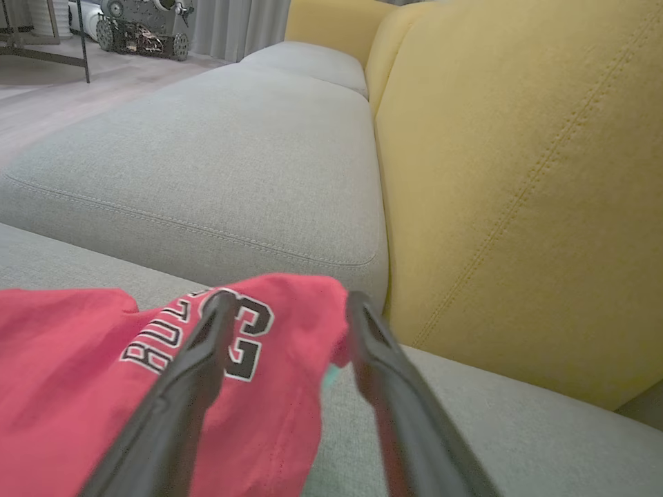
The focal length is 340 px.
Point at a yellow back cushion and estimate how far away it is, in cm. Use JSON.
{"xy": [550, 121], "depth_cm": 27.0}
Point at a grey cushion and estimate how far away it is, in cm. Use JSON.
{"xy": [210, 183], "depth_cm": 45.6}
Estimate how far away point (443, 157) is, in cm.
43.8
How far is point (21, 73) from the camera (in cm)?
178.0
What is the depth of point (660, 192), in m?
0.249
